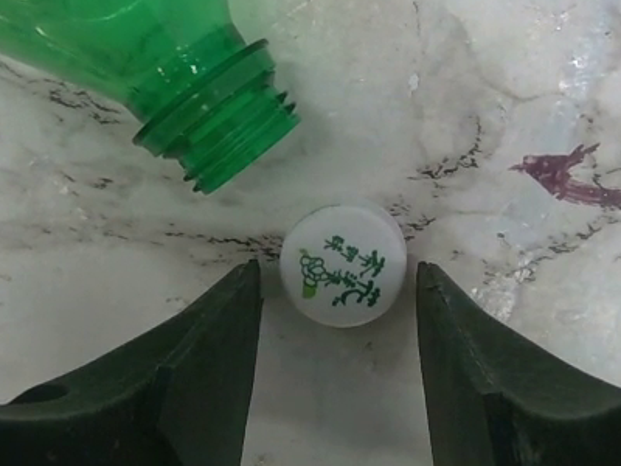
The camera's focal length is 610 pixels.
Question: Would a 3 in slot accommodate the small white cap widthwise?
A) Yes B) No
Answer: A

